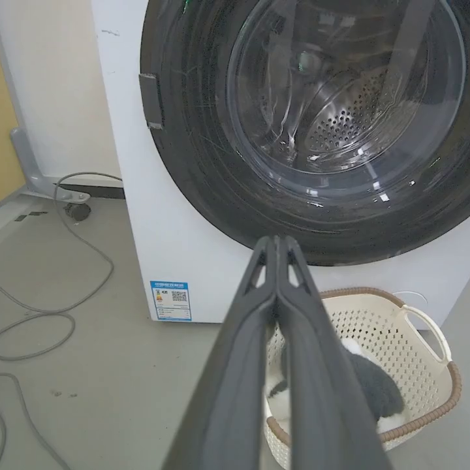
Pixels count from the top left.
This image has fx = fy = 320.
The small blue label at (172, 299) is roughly 7 cm across.
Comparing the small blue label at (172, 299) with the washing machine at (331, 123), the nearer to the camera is the washing machine.
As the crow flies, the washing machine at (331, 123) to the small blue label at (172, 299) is 43 cm.
